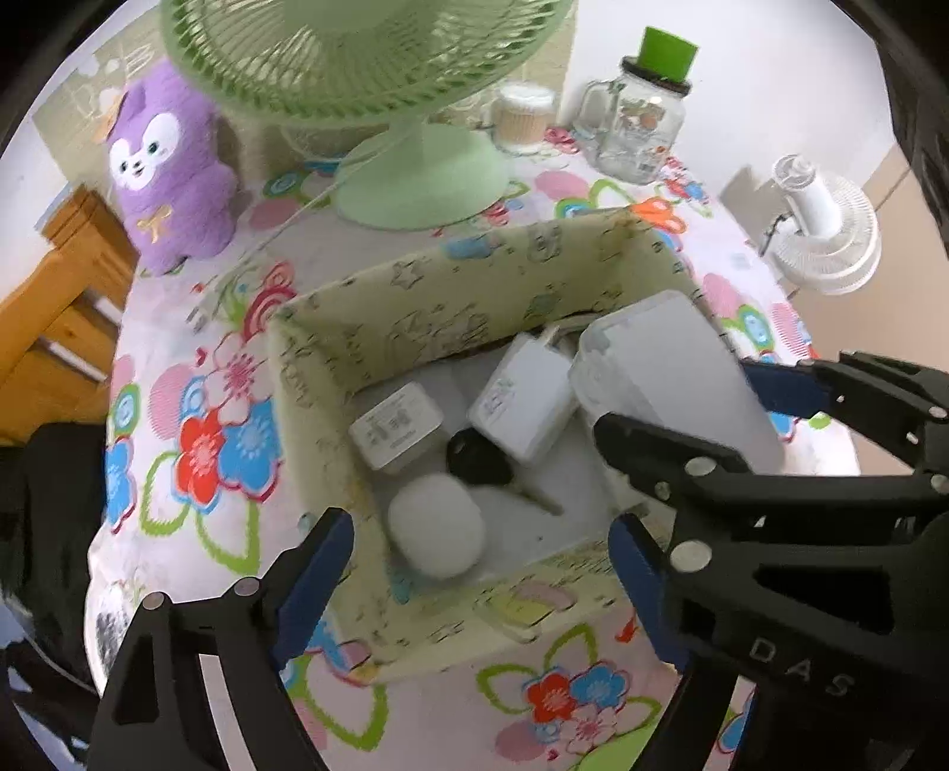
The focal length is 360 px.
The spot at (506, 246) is 0.095 metres above the table.
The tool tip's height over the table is 0.078 metres.
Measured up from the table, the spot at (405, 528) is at 0.026 metres.
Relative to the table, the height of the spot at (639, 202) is 0.000 metres.
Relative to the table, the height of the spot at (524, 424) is 0.040 metres.
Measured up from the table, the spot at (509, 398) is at 0.039 metres.
